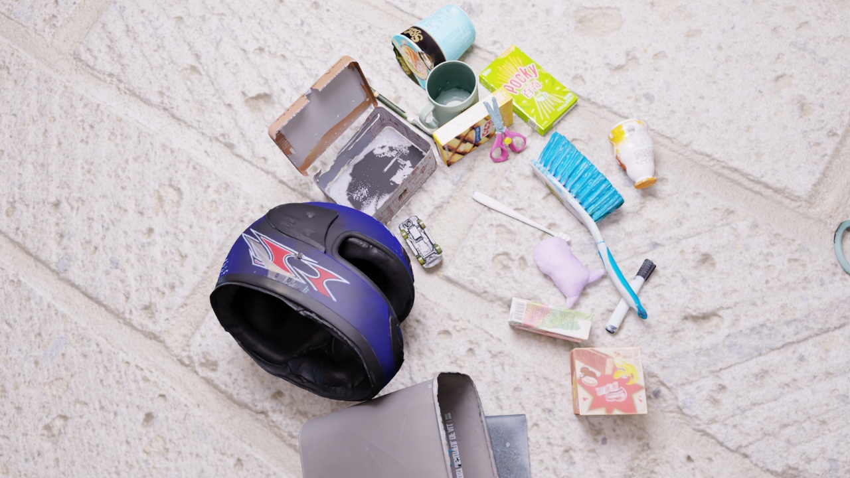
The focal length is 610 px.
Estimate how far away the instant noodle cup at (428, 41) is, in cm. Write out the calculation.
Opposite edges: (402, 69), (466, 14)
True size across the line of sight ≈ 14.8 cm
Size in pixels = √((466 - 402)² + (69 - 14)²) = 84 px
Distance from the camera = focal length · true size / size in pixels = 610 · 14.8 / 84 = 107.5 cm
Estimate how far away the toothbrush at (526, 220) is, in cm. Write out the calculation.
Opposite edges: (472, 193), (569, 241)
True size across the line of sight ≈ 17.7 cm
Size in pixels = √((569 - 472)² + (241 - 193)²) = 108 px
Distance from the camera = focal length · true size / size in pixels = 610 · 17.7 / 108 = 100.0 cm
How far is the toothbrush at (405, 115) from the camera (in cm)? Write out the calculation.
Opposite edges: (372, 92), (432, 135)
True size across the line of sight ≈ 13.0 cm
Size in pixels = √((432 - 372)² + (135 - 92)²) = 74 px
Distance from the camera = focal length · true size / size in pixels = 610 · 13.0 / 74 = 107.2 cm
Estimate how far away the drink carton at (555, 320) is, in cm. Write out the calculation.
Opposite edges: (509, 311), (590, 329)
True size across the line of sight ≈ 12.7 cm
Size in pixels = √((590 - 509)² + (329 - 311)²) = 83 px
Distance from the camera = focal length · true size / size in pixels = 610 · 12.7 / 83 = 93.3 cm
